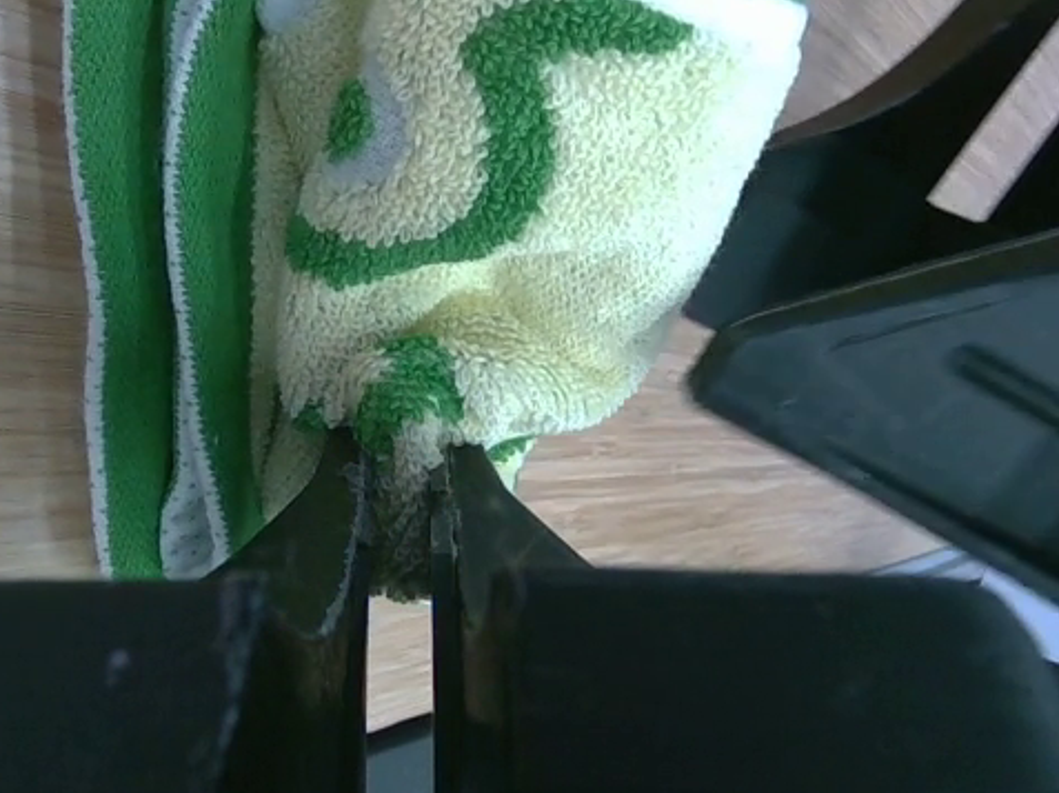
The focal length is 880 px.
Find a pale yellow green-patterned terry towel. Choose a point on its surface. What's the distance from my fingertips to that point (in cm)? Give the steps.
Where the fingertips would meet: at (410, 440), depth ≈ 14.9 cm
Pale yellow green-patterned terry towel: at (456, 189), depth ≈ 10.8 cm
Forward = object depth − fingertip depth = 10.8 − 14.9 = -4.1 cm
Right of the fingertips ≈ 0.7 cm
Down from the fingertips ≈ -3.6 cm
Total distance = √(forward² + right² + down²) = √((-4.1)² + 0.7² + (-3.6)²) = 5.5 cm
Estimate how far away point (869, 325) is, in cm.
11.4
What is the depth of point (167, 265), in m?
0.128
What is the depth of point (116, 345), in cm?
12.8
